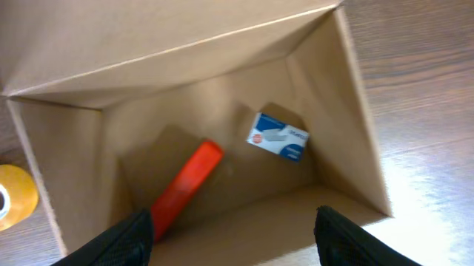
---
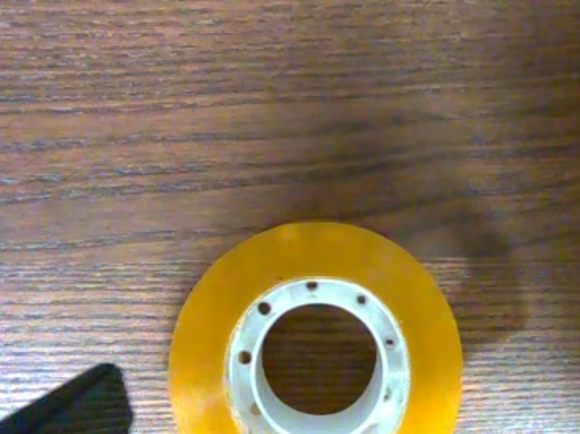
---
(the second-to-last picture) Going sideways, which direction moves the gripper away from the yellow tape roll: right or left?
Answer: right
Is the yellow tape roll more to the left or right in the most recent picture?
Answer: right
